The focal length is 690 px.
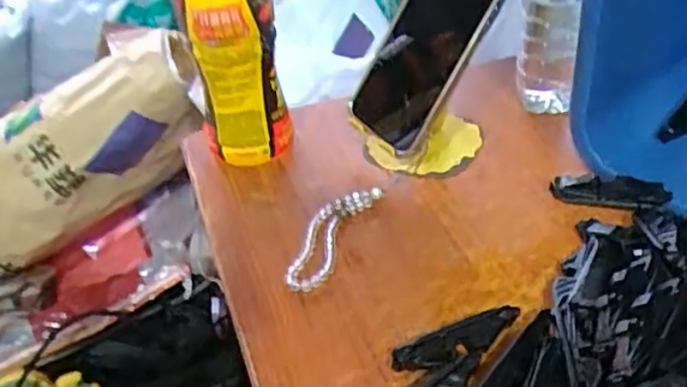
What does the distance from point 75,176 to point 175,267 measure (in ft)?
0.48

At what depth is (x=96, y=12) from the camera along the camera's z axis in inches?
46.22

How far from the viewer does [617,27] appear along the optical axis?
1.580 feet

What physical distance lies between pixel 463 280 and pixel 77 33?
3.286 ft

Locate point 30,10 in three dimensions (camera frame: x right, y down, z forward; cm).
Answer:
(-54.4, -32.1, 124.5)

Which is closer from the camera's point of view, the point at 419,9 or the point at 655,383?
the point at 655,383

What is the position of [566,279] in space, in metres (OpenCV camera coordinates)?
(0.139, 0.054, 0.419)

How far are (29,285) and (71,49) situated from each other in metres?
0.54

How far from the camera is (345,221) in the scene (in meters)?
0.50

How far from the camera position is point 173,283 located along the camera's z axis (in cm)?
79.3

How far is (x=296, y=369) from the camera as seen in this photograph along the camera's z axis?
1.336 ft

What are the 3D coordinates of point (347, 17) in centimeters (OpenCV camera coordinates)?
(0.7, -25.0, 97.6)

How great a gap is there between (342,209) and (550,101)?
0.22 metres

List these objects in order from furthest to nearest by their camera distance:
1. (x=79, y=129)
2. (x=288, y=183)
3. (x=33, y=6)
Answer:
(x=33, y=6) > (x=79, y=129) > (x=288, y=183)

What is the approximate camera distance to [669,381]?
317mm

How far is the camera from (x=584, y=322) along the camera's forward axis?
0.37 metres

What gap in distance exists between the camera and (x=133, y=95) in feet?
2.47

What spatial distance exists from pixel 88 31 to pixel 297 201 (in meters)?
0.83

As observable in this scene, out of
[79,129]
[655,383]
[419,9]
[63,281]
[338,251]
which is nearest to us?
[655,383]

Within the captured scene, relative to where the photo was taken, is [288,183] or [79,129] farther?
[79,129]

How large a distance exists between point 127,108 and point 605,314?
0.56 meters

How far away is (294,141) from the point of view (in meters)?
0.57

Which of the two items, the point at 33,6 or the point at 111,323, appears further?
the point at 33,6
